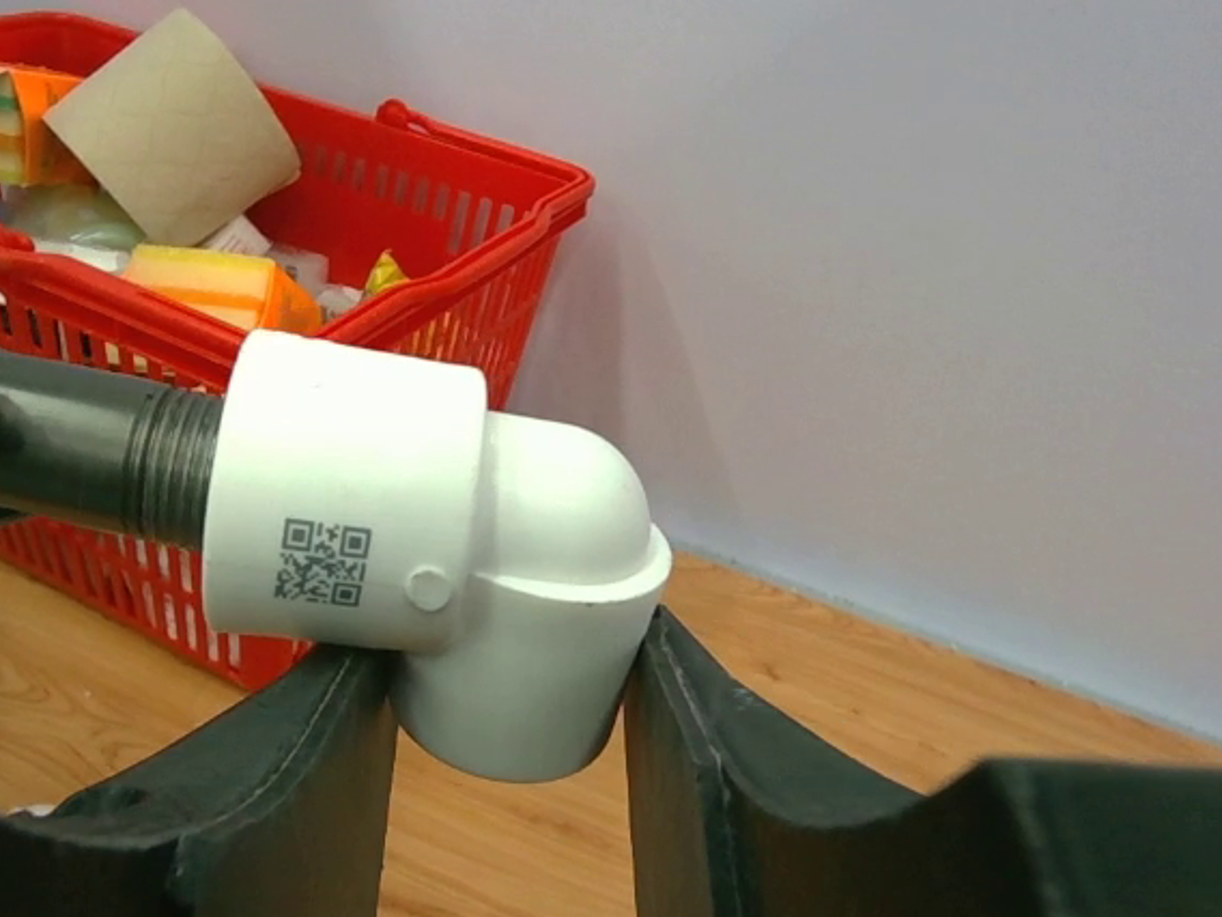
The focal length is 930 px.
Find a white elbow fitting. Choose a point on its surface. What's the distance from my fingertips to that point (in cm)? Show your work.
Where the fingertips would meet: pixel (467, 623), depth ≈ 14.9 cm
White elbow fitting: pixel (429, 526), depth ≈ 10.7 cm
Forward = object depth - fingertip depth = 10.7 - 14.9 = -4.2 cm
Right of the fingertips ≈ -0.3 cm
Down from the fingertips ≈ -1.6 cm
Straight-line distance = √(forward² + right² + down²) = √((-4.2)² + (-0.3)² + (-1.6)²) = 4.5 cm
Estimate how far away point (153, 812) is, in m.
0.067
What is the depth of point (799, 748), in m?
0.087
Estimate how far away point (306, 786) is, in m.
0.083
